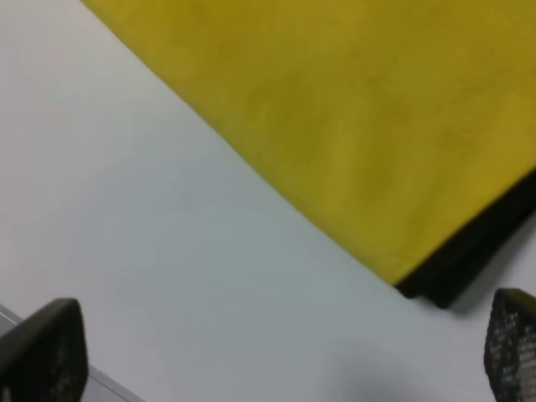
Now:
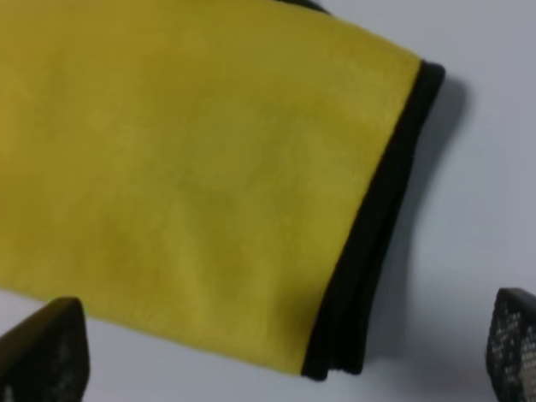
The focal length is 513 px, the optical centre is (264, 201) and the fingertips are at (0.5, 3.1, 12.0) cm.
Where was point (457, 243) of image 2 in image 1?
out of view
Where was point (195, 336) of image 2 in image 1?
[319, 214]
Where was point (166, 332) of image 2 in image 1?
[296, 197]
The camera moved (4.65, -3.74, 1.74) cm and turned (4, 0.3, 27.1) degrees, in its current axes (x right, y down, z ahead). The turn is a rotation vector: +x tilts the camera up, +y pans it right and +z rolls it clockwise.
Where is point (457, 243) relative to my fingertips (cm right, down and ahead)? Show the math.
Same point in image 1: out of view, so can't triangulate
Estimated depth ≈ 20.9 cm
Right of the camera = (x - centre x) · depth / focal length = (457 - 264) · 20.9 / 513 = 7.9 cm
Down from the camera = (y - centre y) · depth / focal length = (243 - 201) · 20.9 / 513 = 1.7 cm
From the fingertips = (right, down, depth) - fingertips = (7.9, 1.7, 20.9) - (0.5, 3.1, 12.0) = (7.4, -1.4, 8.9) cm
Is that point where the fingertips would close? no
